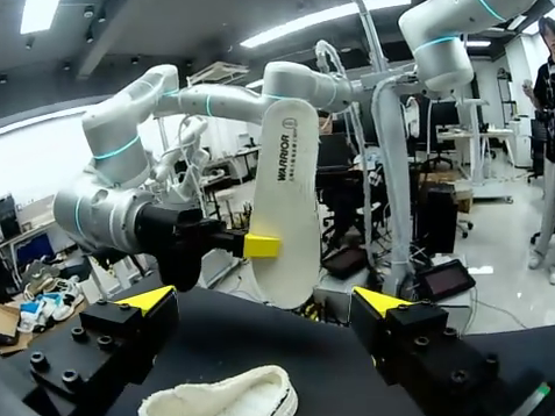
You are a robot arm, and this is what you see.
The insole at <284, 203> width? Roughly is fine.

That'd be about 7 centimetres.

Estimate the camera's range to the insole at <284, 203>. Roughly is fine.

The camera is 28 centimetres from the insole at <284, 203>.

